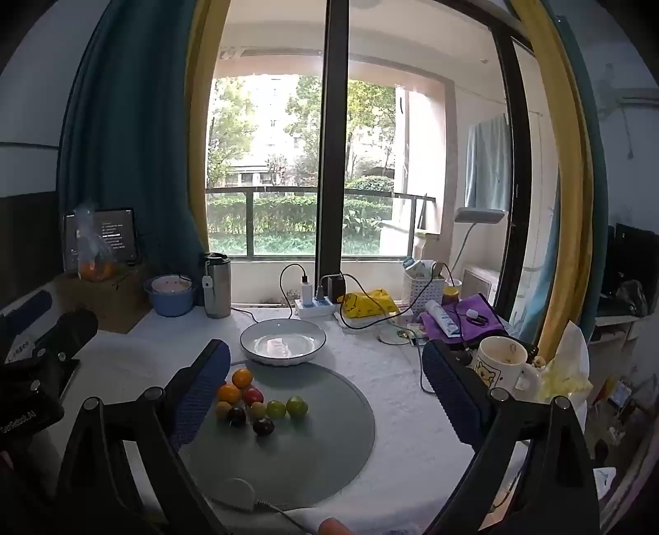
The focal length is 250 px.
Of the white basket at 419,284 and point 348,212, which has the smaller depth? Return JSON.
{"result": "white basket at 419,284"}
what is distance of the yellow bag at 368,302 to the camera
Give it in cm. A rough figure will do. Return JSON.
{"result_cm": 61}
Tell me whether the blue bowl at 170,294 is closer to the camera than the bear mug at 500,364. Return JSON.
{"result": false}
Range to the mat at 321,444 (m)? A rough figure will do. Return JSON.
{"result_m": 0.28}
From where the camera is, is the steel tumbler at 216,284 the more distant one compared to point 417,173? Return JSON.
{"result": false}
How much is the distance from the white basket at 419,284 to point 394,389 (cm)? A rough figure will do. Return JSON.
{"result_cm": 31}
